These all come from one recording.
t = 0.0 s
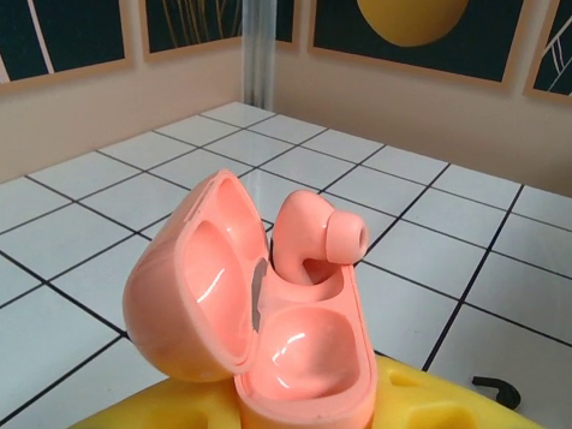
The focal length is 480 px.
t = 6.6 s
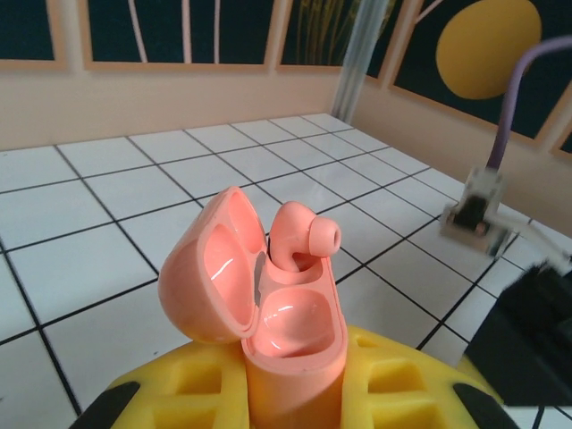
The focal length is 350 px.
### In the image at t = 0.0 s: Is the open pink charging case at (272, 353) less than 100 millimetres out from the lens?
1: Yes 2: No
1: Yes

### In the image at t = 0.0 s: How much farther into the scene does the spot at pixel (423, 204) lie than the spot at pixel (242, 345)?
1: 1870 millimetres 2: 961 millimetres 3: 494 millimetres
3: 494 millimetres

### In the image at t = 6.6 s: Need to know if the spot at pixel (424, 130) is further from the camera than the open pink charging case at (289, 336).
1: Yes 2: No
1: Yes

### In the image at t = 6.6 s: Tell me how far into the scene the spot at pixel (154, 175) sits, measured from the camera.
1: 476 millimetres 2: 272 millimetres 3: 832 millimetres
1: 476 millimetres

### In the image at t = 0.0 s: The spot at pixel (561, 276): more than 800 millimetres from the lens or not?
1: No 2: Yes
1: No

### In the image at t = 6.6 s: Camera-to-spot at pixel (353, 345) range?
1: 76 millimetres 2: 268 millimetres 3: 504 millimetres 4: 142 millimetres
1: 76 millimetres

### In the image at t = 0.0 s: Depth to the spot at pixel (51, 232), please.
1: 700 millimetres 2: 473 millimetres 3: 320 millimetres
2: 473 millimetres

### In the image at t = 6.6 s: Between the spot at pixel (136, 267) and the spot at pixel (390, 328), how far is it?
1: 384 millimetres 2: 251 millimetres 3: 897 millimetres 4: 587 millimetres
2: 251 millimetres

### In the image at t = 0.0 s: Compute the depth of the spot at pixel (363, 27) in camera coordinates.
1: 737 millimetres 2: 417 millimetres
1: 737 millimetres

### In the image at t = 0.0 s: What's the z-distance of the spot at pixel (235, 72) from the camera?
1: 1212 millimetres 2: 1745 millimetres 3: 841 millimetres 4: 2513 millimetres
3: 841 millimetres

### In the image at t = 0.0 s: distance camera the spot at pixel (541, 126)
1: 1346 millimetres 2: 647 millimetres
2: 647 millimetres

